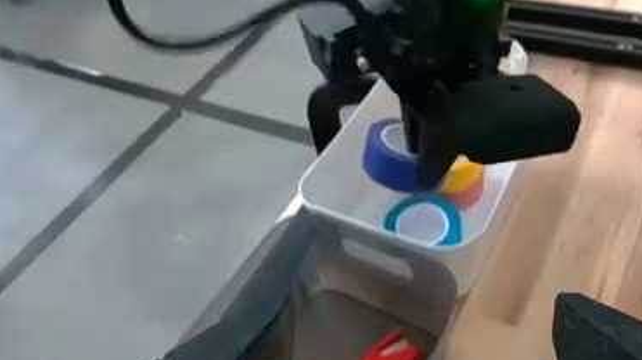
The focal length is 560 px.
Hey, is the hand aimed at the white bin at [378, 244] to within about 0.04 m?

No.

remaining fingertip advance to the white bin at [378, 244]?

27.2 cm.

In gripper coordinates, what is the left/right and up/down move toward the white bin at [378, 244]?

Left by 1.0 cm; down by 8.9 cm.

